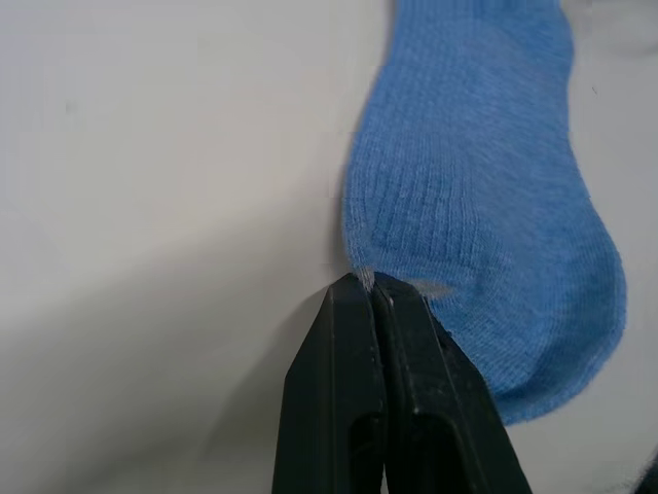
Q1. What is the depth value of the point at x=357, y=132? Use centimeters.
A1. 11.7 centimeters.

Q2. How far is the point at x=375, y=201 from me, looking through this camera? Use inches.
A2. 4.2 inches.

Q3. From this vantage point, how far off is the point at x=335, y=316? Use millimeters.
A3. 73 millimeters.

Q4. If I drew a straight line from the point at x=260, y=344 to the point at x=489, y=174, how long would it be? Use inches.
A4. 3.2 inches.

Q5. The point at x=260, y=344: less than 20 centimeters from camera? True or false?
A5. True.

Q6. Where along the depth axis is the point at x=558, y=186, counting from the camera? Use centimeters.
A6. 13.0 centimeters.

